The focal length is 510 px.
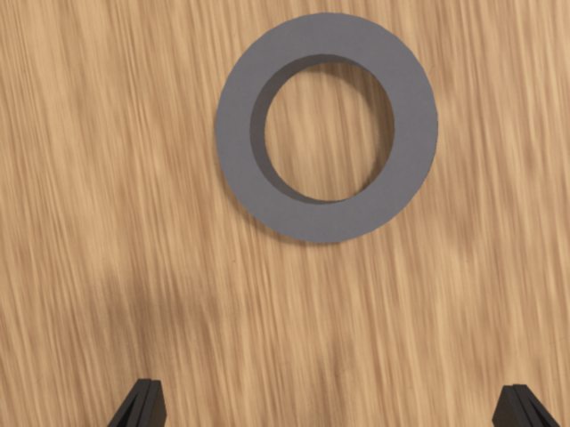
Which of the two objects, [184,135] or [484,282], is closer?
[484,282]

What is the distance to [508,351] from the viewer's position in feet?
0.874

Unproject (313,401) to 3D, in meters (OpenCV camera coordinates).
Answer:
(0.017, 0.112, 0.303)

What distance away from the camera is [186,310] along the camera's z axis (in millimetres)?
322

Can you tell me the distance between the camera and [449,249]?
27.0 centimetres

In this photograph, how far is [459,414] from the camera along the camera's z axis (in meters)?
0.278

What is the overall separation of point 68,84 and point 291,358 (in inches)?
8.86

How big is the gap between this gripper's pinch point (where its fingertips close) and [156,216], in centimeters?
22.1

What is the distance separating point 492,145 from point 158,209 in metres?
0.197

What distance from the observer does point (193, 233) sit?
12.38 inches

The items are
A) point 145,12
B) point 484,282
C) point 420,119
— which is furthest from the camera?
point 145,12

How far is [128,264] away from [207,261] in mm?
57

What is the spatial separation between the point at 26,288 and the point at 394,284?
25.5 cm

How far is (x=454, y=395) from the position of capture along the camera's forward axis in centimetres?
27.7

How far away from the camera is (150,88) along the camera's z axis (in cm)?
31.3

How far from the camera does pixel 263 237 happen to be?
301 mm

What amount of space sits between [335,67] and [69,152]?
184 mm

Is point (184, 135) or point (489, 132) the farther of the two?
point (184, 135)

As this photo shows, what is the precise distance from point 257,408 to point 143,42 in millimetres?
236

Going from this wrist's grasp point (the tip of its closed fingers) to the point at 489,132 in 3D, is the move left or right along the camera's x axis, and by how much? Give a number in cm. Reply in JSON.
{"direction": "right", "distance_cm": 9.2}

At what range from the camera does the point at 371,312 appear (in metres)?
0.286

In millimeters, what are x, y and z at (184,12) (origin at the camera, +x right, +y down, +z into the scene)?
(-59, -119, 301)

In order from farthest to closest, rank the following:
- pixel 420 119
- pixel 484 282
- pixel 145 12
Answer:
pixel 145 12
pixel 484 282
pixel 420 119

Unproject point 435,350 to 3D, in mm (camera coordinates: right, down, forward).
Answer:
(82, 75, 278)

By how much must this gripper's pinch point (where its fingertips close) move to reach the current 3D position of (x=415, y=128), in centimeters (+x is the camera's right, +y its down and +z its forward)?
(5.2, -8.7, 12.0)

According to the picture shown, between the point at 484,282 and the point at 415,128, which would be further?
the point at 484,282
